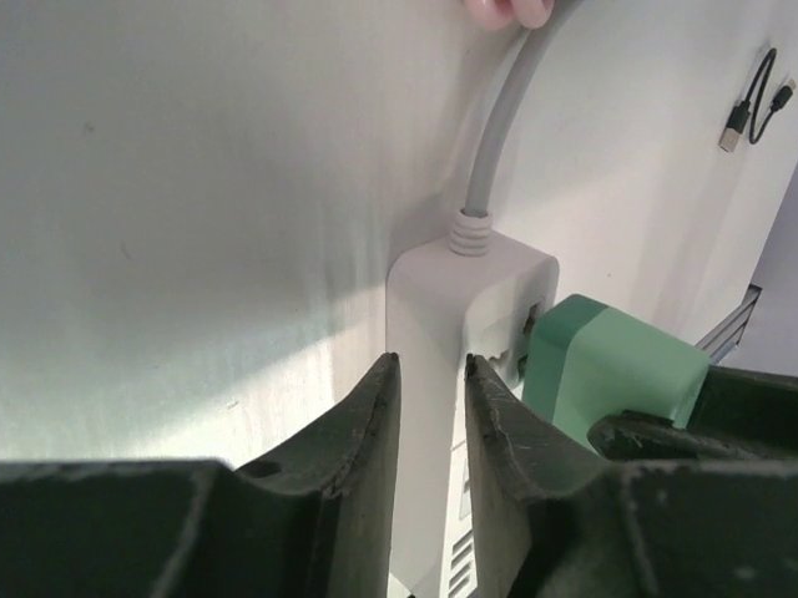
- the white power strip distance from fingertips (centimetres): 2.0
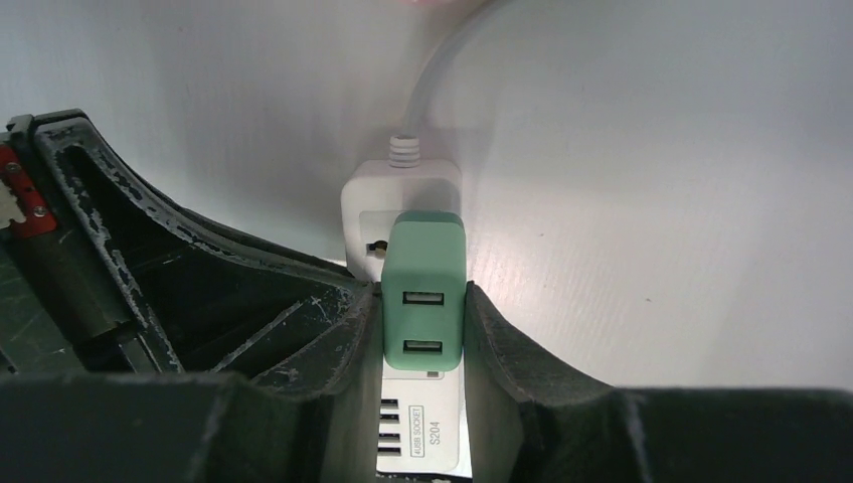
- the mint-green USB plug distance from fingertips (centimetres): 2.3
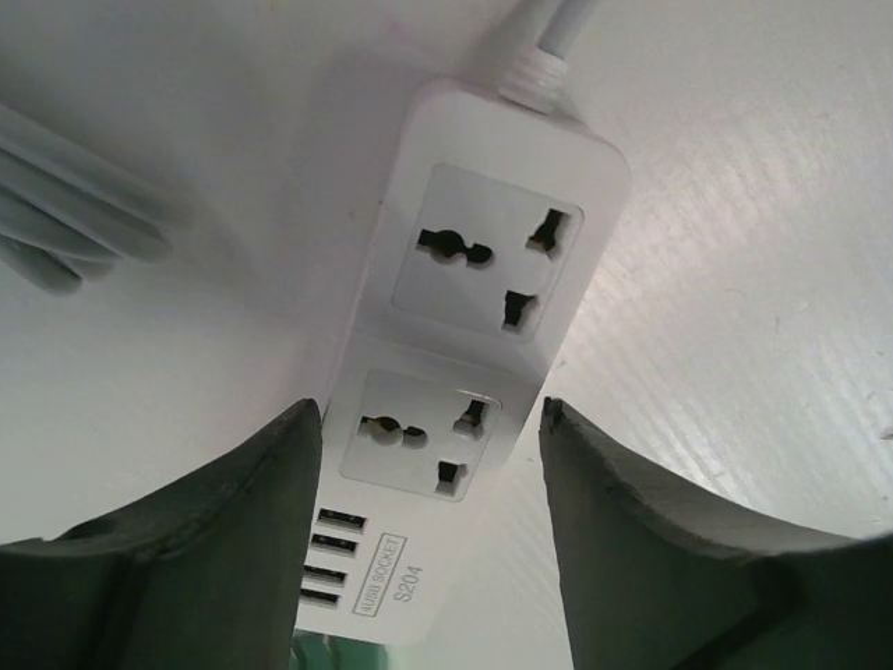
- the white power strip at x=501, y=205 distance from fingertips (centimetres): 5.4
